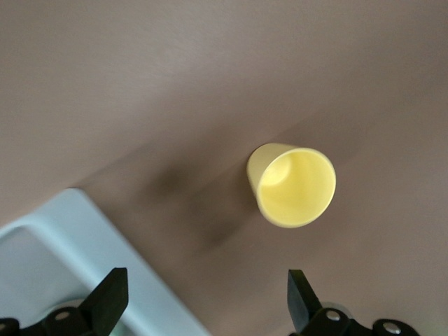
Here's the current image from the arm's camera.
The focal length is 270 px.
<question>Please give the three-axis offset from the jaws to the cup.</question>
<answer>right: 91 mm; up: 38 mm; forward: 175 mm</answer>
